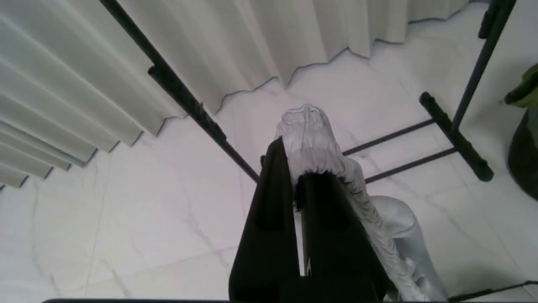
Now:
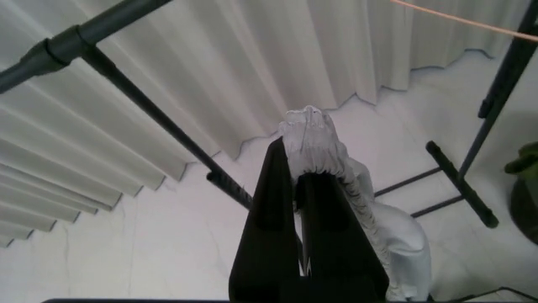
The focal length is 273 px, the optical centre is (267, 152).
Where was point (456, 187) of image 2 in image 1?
[449, 139]
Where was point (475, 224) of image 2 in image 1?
[467, 177]
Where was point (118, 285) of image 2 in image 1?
[84, 241]
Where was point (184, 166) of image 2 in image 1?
[163, 121]
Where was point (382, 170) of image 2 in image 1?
[370, 124]
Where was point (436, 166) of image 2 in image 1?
[429, 118]
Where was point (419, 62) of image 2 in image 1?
[417, 14]
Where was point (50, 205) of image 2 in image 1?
[18, 157]
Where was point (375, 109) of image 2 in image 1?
[368, 63]
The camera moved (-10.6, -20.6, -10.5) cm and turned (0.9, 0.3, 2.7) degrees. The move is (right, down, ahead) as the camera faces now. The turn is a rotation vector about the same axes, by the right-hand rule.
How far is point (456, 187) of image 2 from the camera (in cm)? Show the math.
Same point in image 1: (449, 139)
Lens distortion: small
Corrected for the turn = (449, 139) rotated by (-0.9, -0.3, -2.7) degrees = (446, 135)
Shift in y = 135 - 187 = -52 px
Pixels from centre = 135 - 152 = -17 px
Depth = (focal length × move down - pixels from centre × move ahead) / shift = (273 × (-20.6) - (-17) × (-10.5)) / (-52) = (-5623.8 - 178.5) / (-52) = -5802.3 / (-52) = 111.6 cm
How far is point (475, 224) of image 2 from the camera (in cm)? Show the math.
Same point in image 1: (467, 177)
Lens distortion: small
Corrected for the turn = (467, 177) rotated by (-0.9, -0.3, -2.7) degrees = (466, 172)
Shift in y = 172 - 224 = -52 px
Pixels from centre = 172 - 152 = 20 px
Depth = (focal length × move down - pixels from centre × move ahead) / shift = (273 × (-20.6) - 20 × (-10.5)) / (-52) = (-5623.8 - (-210)) / (-52) = -5413.8 / (-52) = 104.1 cm
